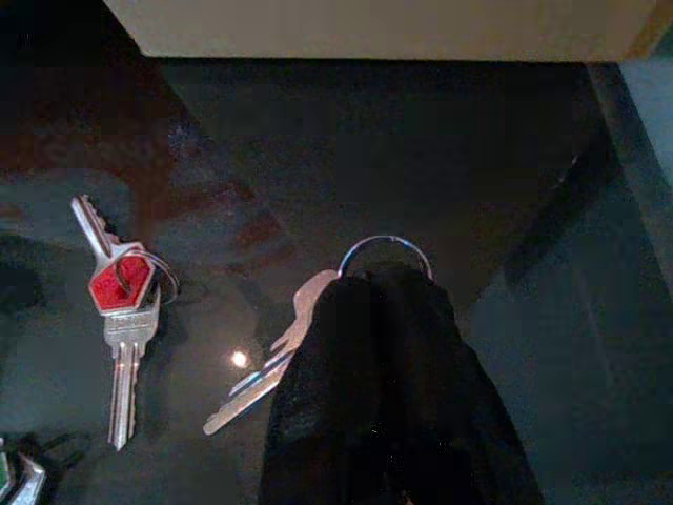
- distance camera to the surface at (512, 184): 160 millimeters
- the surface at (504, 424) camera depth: 64 millimeters
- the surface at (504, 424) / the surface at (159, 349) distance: 122 millimeters
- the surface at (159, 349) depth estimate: 148 millimeters
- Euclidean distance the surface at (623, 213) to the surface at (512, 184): 38 millimeters
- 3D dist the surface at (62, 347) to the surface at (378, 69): 163 millimeters
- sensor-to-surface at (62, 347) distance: 150 millimeters
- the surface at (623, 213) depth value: 148 millimeters
